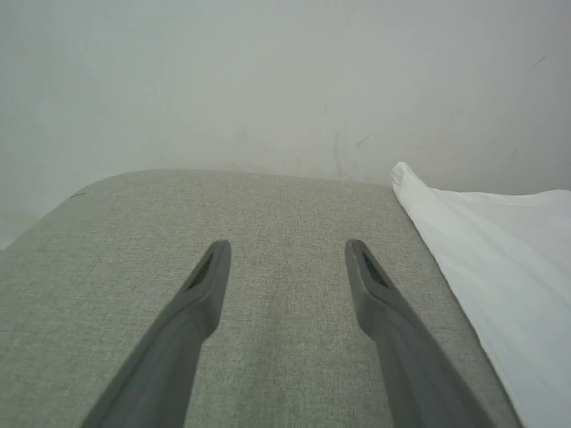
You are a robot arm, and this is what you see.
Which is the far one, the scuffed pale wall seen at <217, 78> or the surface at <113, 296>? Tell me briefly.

The scuffed pale wall seen at <217, 78> is more distant.

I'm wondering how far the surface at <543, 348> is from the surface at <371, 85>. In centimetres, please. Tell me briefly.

It comes to 33.3 centimetres.

